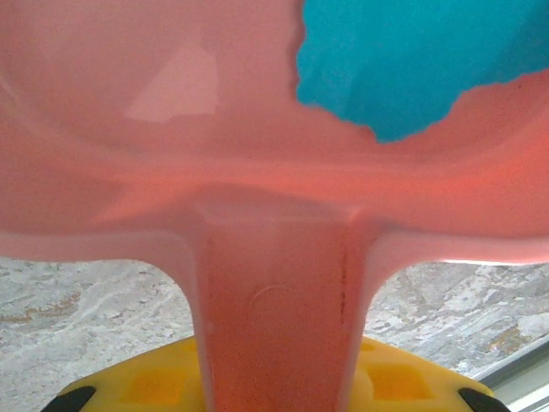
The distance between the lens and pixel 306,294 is 54 mm.
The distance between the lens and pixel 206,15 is 76 mm.
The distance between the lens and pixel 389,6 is 75 mm.
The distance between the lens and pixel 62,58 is 77 mm.
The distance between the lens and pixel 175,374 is 67 mm.
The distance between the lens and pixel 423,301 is 141 mm.
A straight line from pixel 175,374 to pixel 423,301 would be 105 mm long.
